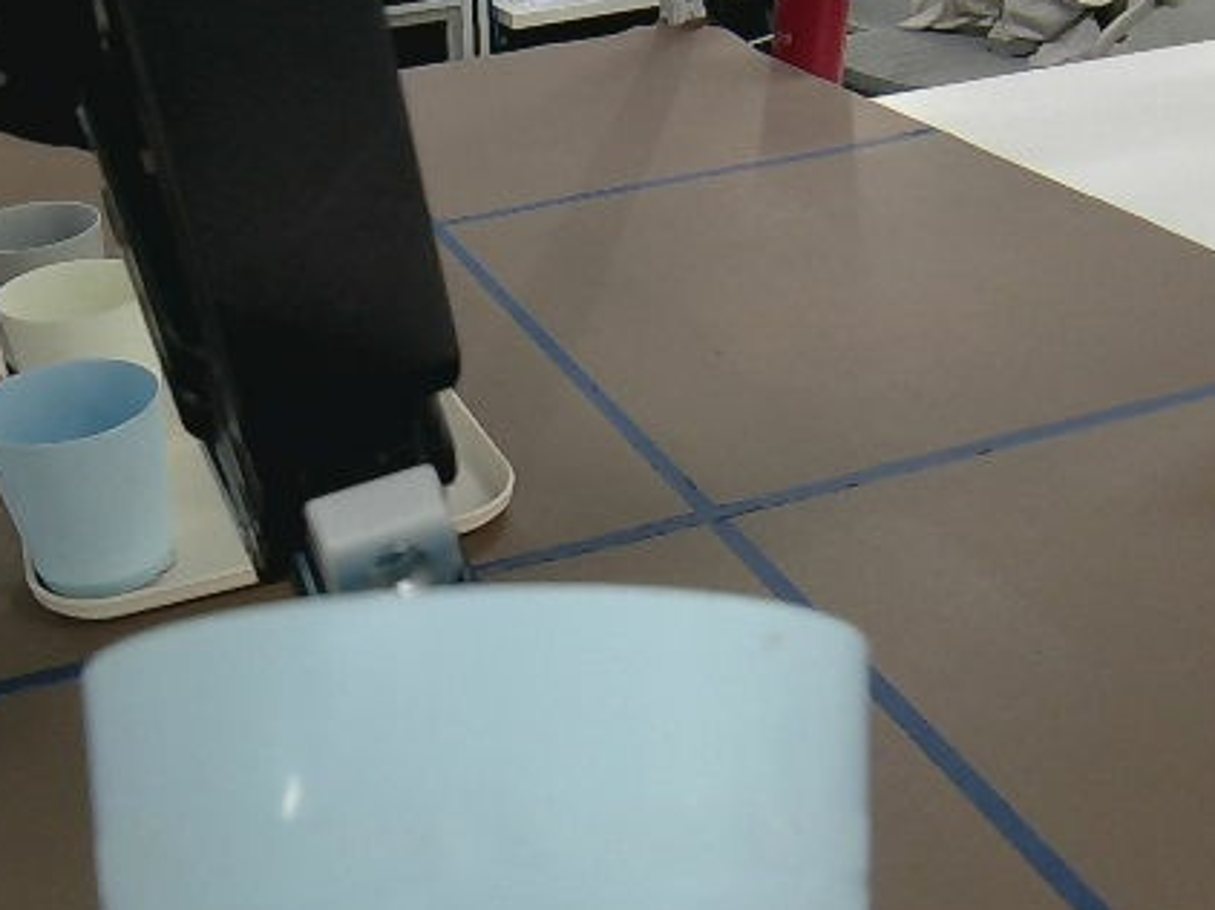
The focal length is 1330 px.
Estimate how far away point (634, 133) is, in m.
1.04
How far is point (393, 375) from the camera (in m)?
0.19
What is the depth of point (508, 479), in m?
0.61
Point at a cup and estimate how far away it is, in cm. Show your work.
Location: (110, 499)
Endpoints: (55, 364), (112, 593)
Apparent size = sqrt((112 - 55)^2 + (593 - 364)^2) = 236 px
True size ≈ 10.1 cm
Distance = focal length * true size / apparent size = 1330 * 10.1 / 236 = 56.9 cm
